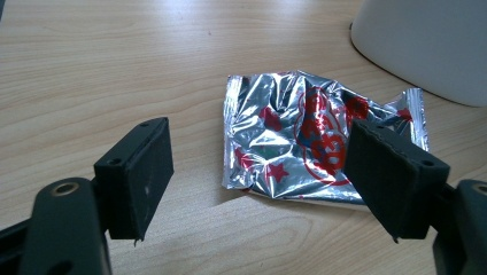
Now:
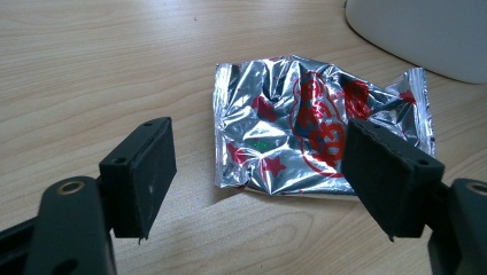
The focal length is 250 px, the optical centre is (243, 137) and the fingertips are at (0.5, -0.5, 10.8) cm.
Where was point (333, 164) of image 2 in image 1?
[333, 172]
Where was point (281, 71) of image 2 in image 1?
[288, 85]
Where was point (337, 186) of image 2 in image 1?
[335, 194]
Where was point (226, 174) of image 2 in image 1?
[233, 177]
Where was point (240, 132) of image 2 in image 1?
[247, 139]
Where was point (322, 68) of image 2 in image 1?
[326, 84]
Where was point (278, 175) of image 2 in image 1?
[281, 181]
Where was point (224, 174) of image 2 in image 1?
[231, 177]
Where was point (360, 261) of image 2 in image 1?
[355, 266]
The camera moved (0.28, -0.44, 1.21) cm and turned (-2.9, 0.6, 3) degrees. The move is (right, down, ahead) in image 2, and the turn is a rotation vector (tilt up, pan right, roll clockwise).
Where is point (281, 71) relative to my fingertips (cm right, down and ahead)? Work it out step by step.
Same point in image 1: (288, 85)
Lens distortion: small
Corrected for the turn = (288, 85) rotated by (2.9, -0.6, -3) degrees = (283, 70)
Shift in x = 283 - 281 = 2 px, too small to triangulate
Estimated depth: about 17.6 cm
Right of the camera = (x - centre x) * depth / focal length = (281 - 243) * 17.6 / 250 = 2.7 cm
Down from the camera = (y - centre y) * depth / focal length = (71 - 137) * 17.6 / 250 = -4.6 cm
Offset = (right, down, depth) - fingertips = (2.7, -4.6, 17.6) - (0.5, -0.5, 10.8) = (2.2, -4.1, 6.8) cm
Between the fingers? no
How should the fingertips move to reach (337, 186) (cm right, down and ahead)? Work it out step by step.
Same point in image 1: (335, 194)
Lens distortion: small
Corrected for the turn = (335, 194) rotated by (2.9, -0.6, -3) degrees = (334, 176)
Shift in y = 176 - 186 = -10 px
Pixels from centre = 176 - 137 = 39 px
Depth = (focal length * move down - pixels from centre * move ahead) / shift = (250 * (-0.44) - 39 * 1.21) / (-10) = (-110 - 47.19) / (-10) = -157.19 / (-10) = 15.7 cm
Right of the camera = (x - centre x) * depth / focal length = (337 - 243) * 15.7 / 250 = 5.9 cm
Down from the camera = (y - centre y) * depth / focal length = (186 - 137) * 15.7 / 250 = 3.1 cm
Offset = (right, down, depth) - fingertips = (5.9, 3.1, 15.7) - (0.5, -0.5, 10.8) = (5.4, 3.6, 4.9) cm
Between the fingers? no
